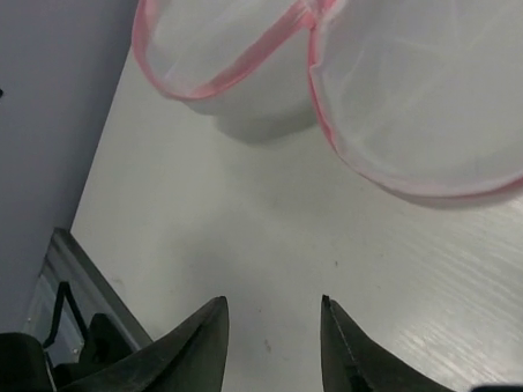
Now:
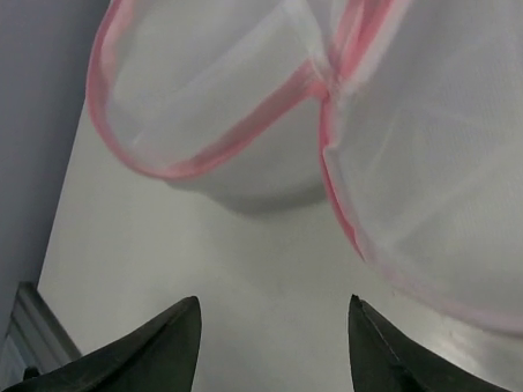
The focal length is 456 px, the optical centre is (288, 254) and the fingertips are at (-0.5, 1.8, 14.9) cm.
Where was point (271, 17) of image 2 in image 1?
out of view
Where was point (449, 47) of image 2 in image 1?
out of view
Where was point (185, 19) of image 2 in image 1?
out of view
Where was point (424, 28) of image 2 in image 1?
out of view
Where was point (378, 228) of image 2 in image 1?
[349, 128]
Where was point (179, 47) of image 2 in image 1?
[206, 0]
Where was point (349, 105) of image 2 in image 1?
[329, 29]
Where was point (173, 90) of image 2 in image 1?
[200, 32]
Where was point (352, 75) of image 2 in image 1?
[332, 6]
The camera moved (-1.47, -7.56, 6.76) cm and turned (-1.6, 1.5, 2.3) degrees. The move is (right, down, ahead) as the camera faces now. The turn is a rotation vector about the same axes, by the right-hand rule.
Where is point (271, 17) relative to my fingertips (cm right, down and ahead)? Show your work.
In image 1: out of view, so can't triangulate
Depth ~ 20.0 cm
Right of the camera = (x - centre x) * depth / focal length = (271 - 288) * 20.0 / 456 = -0.7 cm
Down from the camera = (y - centre y) * depth / focal length = (17 - 254) * 20.0 / 456 = -10.4 cm
From the fingertips = (right, down, depth) - fingertips = (-0.7, -10.4, 20.0) - (-0.5, 1.8, 14.9) = (-0.2, -12.2, 5.1) cm
Would closing now pinch that exact spot? no
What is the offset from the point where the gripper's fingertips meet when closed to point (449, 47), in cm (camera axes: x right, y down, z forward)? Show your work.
In image 1: out of view, so can't triangulate
Depth ~ 19.3 cm
Right of the camera = (x - centre x) * depth / focal length = (449 - 288) * 19.3 / 456 = 6.8 cm
Down from the camera = (y - centre y) * depth / focal length = (47 - 254) * 19.3 / 456 = -8.8 cm
From the fingertips = (right, down, depth) - fingertips = (6.8, -8.8, 19.3) - (-0.5, 1.8, 14.9) = (7.3, -10.6, 4.4) cm
Would closing now pinch that exact spot? no
